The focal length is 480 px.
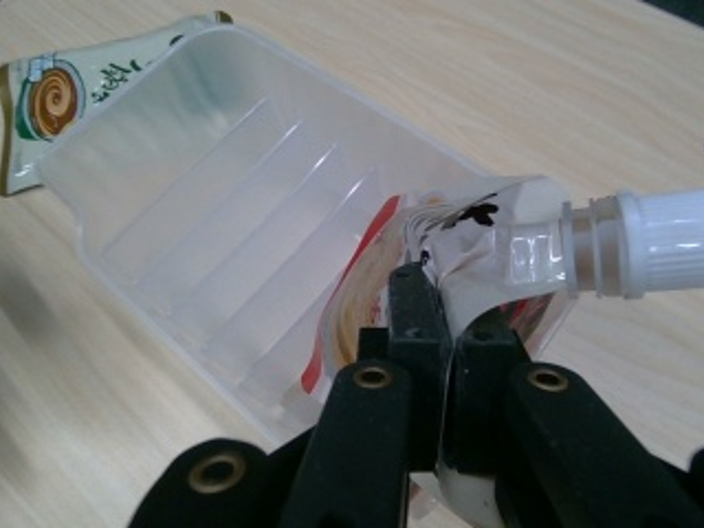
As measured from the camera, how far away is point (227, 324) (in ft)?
0.837

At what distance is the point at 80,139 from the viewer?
0.244 meters

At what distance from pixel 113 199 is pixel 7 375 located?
4.96 inches

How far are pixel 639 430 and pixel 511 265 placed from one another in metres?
0.206

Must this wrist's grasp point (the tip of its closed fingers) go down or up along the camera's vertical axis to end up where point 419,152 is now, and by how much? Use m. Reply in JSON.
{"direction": "up", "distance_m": 0.059}

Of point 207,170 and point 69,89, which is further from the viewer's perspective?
point 69,89

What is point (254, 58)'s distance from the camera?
0.856ft

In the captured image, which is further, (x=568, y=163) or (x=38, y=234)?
(x=38, y=234)

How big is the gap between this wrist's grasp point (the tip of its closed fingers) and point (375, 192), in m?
0.160

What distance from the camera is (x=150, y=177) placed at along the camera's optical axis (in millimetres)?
283

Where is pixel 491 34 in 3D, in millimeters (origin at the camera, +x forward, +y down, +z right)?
(352, -173, 105)

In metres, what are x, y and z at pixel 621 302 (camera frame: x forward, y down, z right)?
(0.264, 0.022, 0.155)

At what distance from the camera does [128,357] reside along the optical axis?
288 millimetres

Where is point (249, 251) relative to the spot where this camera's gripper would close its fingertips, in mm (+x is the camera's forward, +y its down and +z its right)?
(146, -13, -70)

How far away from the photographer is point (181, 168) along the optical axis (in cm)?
29.8

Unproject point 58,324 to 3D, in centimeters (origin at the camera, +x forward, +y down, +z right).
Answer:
(30.3, 3.7, -17.8)

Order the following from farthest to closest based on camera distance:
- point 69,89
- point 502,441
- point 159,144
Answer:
point 69,89, point 159,144, point 502,441

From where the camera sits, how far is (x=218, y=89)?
290mm

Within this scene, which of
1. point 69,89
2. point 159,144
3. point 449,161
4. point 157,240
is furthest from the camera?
point 69,89

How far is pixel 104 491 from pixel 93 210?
0.150m

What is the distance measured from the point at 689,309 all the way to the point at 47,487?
0.367 metres

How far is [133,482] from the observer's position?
26.1 centimetres

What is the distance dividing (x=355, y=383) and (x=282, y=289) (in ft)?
0.649

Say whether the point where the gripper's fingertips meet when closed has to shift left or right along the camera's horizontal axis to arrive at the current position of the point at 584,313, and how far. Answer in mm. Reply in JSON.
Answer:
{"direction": "right", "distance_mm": 116}

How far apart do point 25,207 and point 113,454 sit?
7.24 inches

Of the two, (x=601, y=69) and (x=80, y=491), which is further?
(x=601, y=69)

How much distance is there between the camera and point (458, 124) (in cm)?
32.5
